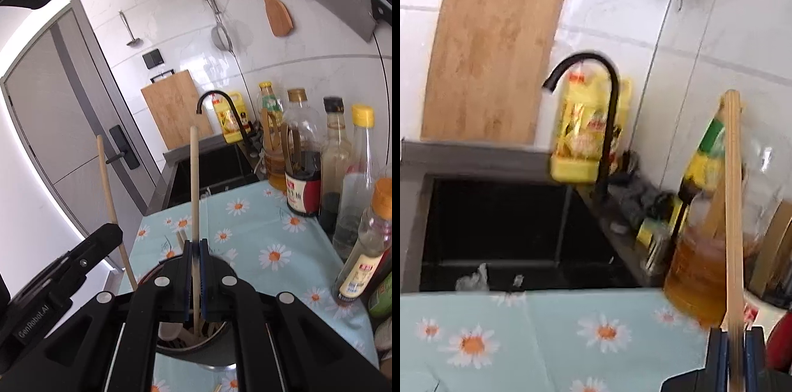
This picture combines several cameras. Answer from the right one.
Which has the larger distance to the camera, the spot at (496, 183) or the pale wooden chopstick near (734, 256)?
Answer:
spot at (496, 183)
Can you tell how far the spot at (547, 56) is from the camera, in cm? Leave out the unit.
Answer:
88.2
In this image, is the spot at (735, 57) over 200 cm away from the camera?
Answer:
No
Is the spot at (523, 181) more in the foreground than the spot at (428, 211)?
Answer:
No
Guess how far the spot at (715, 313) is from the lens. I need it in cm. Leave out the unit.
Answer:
51.6
